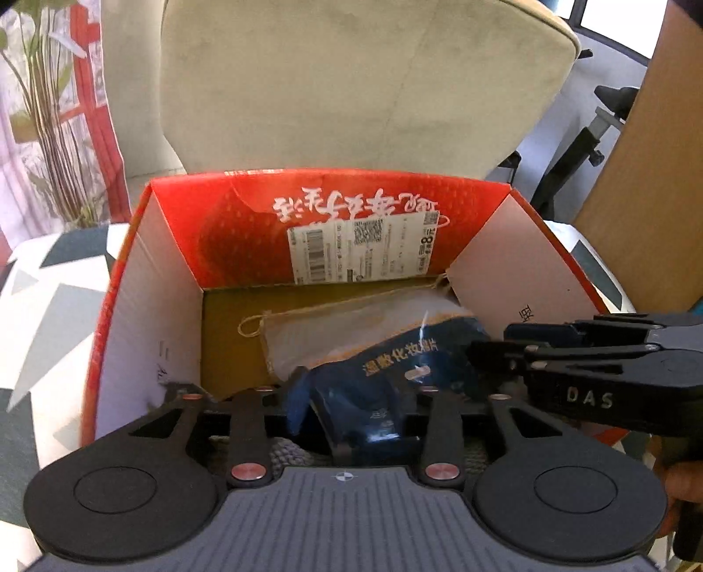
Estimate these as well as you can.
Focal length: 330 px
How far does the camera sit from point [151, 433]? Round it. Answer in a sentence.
The estimated depth of point [151, 433] from the camera is 7cm.
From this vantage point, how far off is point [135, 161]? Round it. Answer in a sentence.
The estimated depth of point [135, 161] from the camera is 124cm.
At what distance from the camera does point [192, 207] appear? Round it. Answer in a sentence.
Point [192, 207] has a depth from the camera of 21cm.
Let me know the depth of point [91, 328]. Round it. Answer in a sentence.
The depth of point [91, 328] is 25cm.
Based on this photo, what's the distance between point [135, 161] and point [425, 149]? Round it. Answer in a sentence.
The real-world distance between point [135, 161] and point [425, 149] is approximately 151cm.
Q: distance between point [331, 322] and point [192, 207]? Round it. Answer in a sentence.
The estimated distance from point [192, 207] to point [331, 322] is 14cm.
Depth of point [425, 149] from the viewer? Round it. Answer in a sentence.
Point [425, 149] has a depth from the camera of 32cm.
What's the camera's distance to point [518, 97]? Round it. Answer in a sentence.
The range from the camera to point [518, 97] is 27cm.
